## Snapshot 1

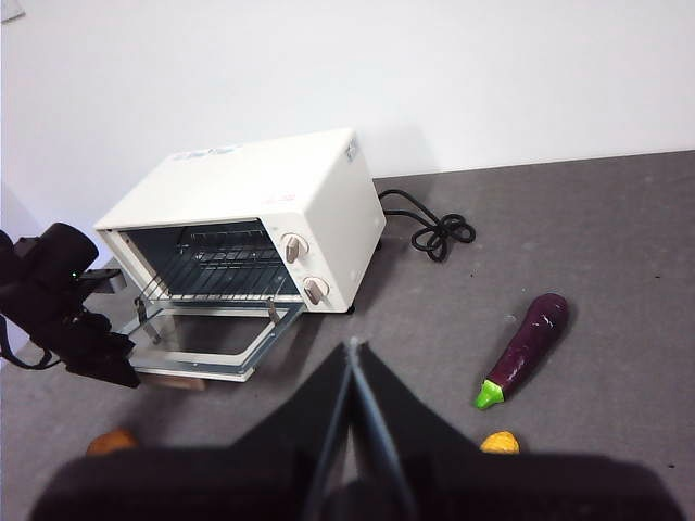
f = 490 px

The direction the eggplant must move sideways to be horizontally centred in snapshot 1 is left.
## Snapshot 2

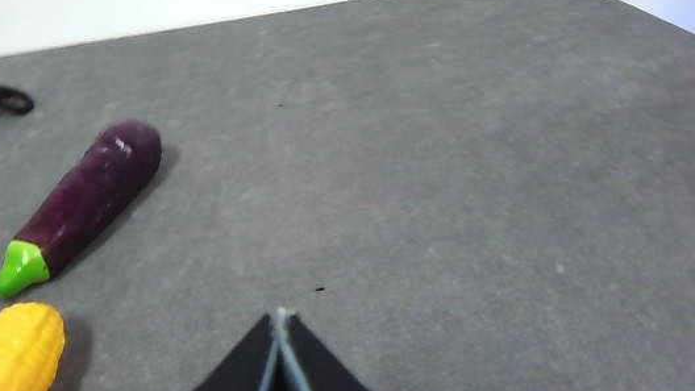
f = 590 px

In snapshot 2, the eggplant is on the left.
